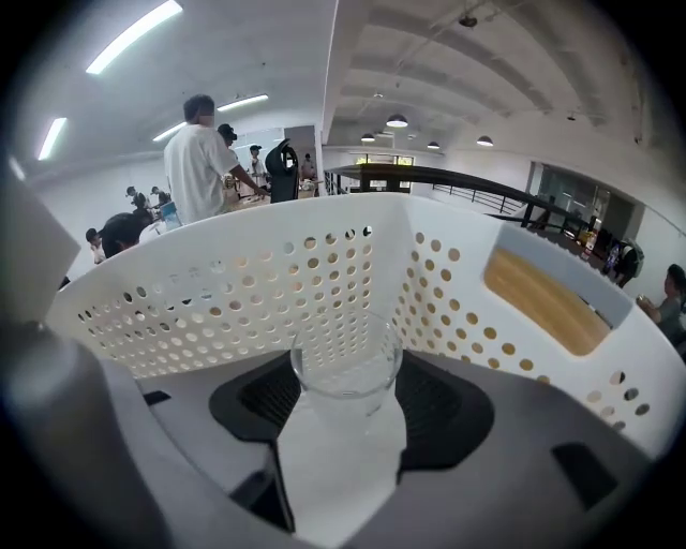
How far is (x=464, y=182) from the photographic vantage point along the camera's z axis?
738mm

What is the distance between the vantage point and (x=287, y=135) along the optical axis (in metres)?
3.750

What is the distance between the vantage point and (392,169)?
26.68 inches

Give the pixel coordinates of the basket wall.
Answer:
(215,291)

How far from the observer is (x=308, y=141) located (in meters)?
3.958

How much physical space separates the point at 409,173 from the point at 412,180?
4.3 centimetres

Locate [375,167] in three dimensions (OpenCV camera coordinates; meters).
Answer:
(0.129, -0.479, 0.664)

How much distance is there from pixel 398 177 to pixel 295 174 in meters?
0.475

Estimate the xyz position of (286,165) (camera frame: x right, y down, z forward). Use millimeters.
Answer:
(-279, -493, 646)

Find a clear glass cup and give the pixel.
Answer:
[345,370]

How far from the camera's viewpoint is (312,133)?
3.849 meters

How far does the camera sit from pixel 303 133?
380.6 centimetres

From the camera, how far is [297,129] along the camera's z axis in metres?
3.695

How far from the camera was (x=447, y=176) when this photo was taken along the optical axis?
713 mm
